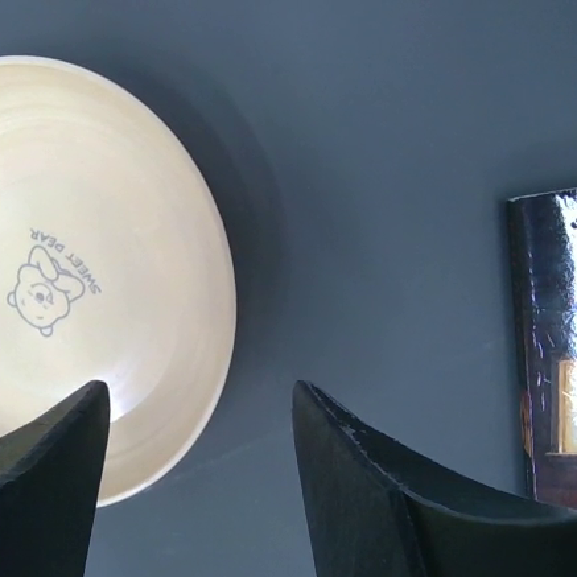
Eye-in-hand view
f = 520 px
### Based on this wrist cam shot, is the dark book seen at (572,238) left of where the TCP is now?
Nope.

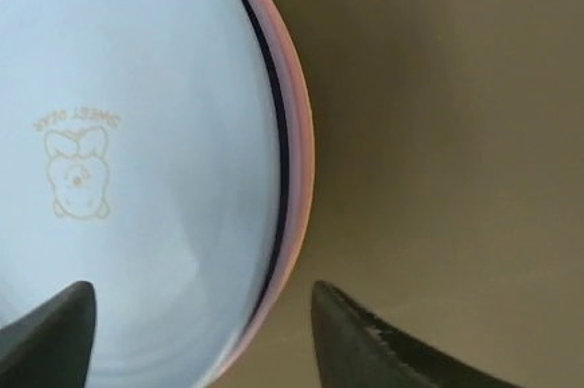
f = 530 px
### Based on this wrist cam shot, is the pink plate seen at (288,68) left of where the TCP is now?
Nope.

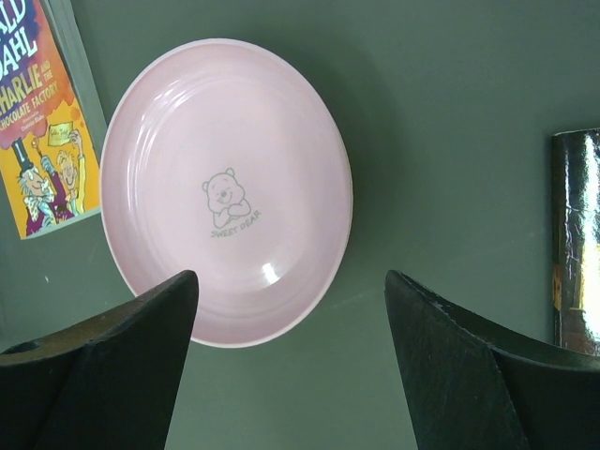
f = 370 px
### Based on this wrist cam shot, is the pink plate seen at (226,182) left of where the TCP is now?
Yep.

